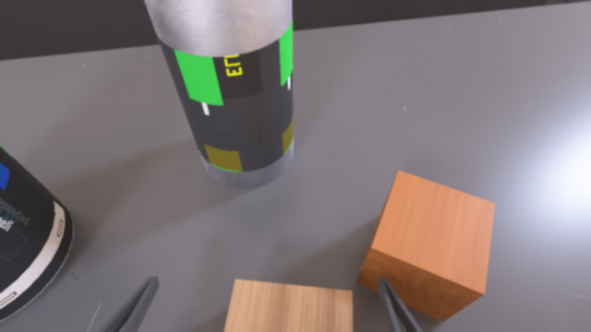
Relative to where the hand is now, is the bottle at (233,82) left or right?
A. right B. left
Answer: B
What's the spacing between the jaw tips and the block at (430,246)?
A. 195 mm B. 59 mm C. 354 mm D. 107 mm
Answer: B
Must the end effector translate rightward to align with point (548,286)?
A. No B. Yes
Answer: B
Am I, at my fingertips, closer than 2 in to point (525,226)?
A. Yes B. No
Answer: B
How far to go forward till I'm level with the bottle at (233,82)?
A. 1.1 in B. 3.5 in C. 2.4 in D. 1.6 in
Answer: A
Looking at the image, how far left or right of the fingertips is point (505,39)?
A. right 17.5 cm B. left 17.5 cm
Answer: A
